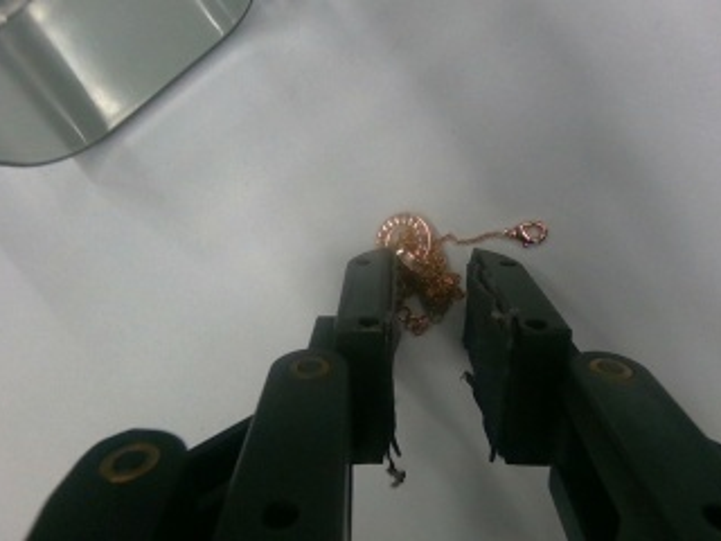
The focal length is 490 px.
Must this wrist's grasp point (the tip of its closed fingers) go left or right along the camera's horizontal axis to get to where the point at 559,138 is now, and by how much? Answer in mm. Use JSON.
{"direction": "right", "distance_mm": 30}

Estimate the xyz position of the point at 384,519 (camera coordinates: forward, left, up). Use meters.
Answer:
(0.117, -0.006, -0.060)

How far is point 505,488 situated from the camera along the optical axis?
0.376ft

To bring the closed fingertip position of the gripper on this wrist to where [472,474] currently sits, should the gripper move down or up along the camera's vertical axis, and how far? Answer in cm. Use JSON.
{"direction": "down", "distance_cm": 4.0}

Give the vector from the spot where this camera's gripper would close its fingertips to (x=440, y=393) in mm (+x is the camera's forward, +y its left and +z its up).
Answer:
(1, -5, -20)

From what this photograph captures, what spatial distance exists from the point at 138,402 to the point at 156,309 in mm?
23

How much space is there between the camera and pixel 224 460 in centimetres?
6.7

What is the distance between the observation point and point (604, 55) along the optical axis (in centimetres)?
10.4

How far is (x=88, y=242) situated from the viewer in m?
0.11

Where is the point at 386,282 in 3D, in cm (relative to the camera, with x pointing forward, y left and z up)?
(8.5, -0.5, -0.2)

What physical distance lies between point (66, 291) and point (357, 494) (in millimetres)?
83

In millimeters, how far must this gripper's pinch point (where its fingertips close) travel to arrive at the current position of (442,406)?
24

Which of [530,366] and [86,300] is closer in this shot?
[530,366]

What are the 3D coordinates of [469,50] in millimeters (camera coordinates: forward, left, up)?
(105, -24, 48)

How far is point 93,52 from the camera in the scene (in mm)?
84

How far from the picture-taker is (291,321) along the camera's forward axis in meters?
0.11

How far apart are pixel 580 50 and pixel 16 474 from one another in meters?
0.16

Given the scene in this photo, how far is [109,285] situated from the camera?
0.11 meters

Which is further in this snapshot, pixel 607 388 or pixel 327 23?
pixel 327 23

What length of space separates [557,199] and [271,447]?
81 millimetres

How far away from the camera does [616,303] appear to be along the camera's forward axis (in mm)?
109

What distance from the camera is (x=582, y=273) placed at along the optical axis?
0.356ft

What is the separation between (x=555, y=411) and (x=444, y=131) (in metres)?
0.06

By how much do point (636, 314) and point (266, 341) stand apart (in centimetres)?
8.5
